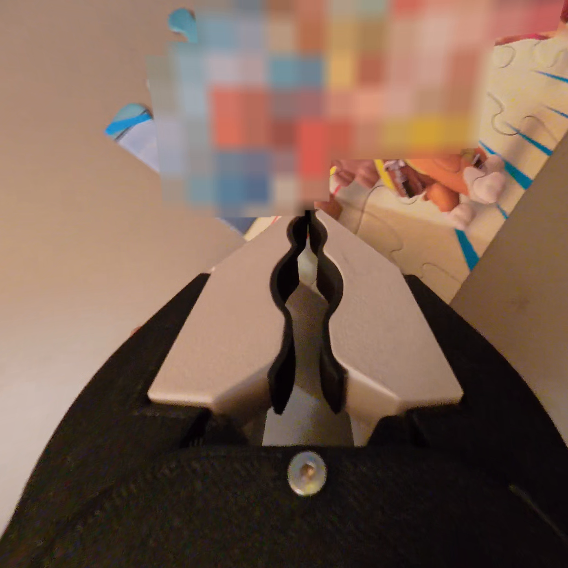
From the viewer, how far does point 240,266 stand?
101 mm

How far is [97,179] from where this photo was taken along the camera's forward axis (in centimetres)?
15.4

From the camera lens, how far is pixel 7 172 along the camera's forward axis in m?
0.155

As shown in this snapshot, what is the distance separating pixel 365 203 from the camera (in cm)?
15.0

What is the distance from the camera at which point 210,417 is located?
0.221ft

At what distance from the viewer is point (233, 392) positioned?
69mm

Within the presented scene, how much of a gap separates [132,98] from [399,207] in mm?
137

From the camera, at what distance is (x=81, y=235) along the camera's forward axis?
155mm

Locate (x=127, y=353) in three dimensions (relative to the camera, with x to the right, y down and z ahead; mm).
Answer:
(-34, 14, 79)

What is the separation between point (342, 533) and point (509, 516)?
24 millimetres

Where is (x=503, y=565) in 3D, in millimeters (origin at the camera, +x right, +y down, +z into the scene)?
(28, 35, 43)

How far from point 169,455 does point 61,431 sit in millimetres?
22

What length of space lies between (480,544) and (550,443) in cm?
2.5

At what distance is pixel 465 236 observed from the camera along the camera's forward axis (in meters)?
0.149

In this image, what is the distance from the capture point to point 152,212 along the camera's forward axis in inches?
6.05

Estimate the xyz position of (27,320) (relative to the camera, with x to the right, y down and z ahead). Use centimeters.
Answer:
(-10.9, 1.4, 15.6)

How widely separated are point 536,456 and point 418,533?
27 mm

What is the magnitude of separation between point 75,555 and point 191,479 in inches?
0.59
